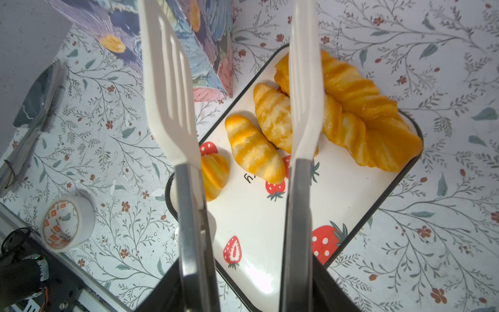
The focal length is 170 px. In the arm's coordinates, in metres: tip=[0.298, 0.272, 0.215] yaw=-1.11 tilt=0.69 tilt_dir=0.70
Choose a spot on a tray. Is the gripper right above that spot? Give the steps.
Tray: pixel (247, 209)
Where the gripper would land: (271, 212)
Gap right in the picture ≈ -0.040 m
Gap up in the picture ≈ 0.003 m
Picture right, in the arm's axes = (cos(yaw), sin(yaw)) = (cos(-1.11), sin(-1.11)) = (0.445, -0.896)
Picture up, in the arm's axes = (-sin(yaw), cos(yaw)) = (0.896, 0.445)
Move = gap right × picture right + gap up × picture up = -0.040 × (0.445, -0.896) + 0.003 × (0.896, 0.445) = (-0.015, 0.037) m
Target = tip + move = (0.298, 0.272) + (-0.015, 0.037) = (0.283, 0.309) m
Distance to move = √((-0.015)² + 0.037²) = 0.040 m
Lined up (within 0.02 m)? 0.040 ≥ 0.02, so no
